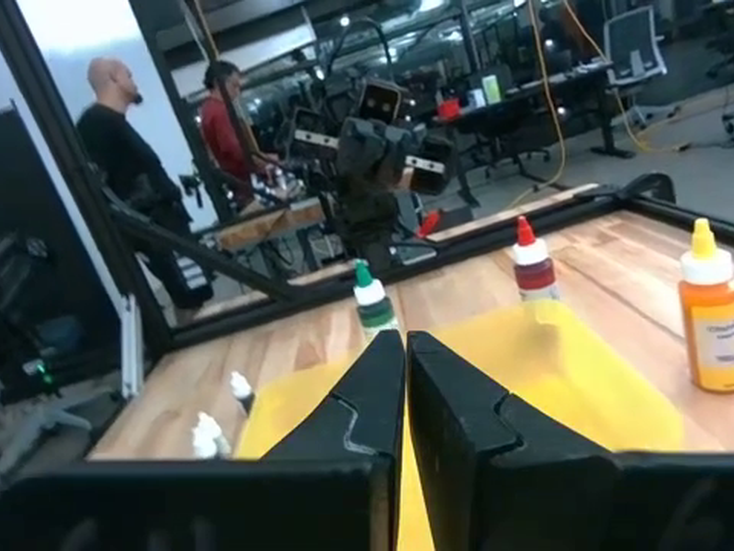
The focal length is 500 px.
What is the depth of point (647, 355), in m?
0.400
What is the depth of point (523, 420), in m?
0.068
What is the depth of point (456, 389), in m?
0.078
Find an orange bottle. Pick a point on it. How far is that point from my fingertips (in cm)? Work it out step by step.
Where the fingertips would meet: at (411, 358), depth ≈ 10.9 cm
Orange bottle: at (711, 300), depth ≈ 31.6 cm
Forward = object depth - fingertip depth = 31.6 - 10.9 = 20.7 cm
Right of the fingertips ≈ 21.3 cm
Down from the fingertips ≈ -0.1 cm
Distance = √(forward² + right² + down²) = √(20.7² + 21.3² + (-0.1)²) = 29.7 cm
